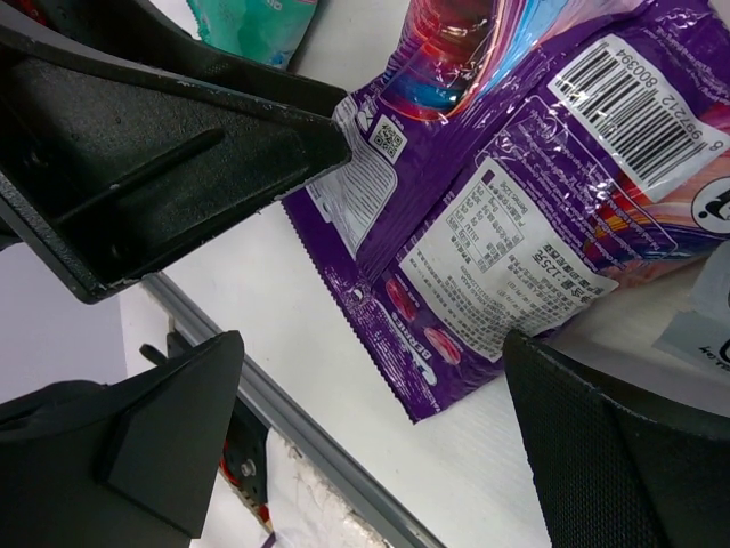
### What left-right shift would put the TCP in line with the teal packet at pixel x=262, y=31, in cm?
Left by 5.3 cm

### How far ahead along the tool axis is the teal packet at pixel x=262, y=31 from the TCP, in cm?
About 14.9 cm

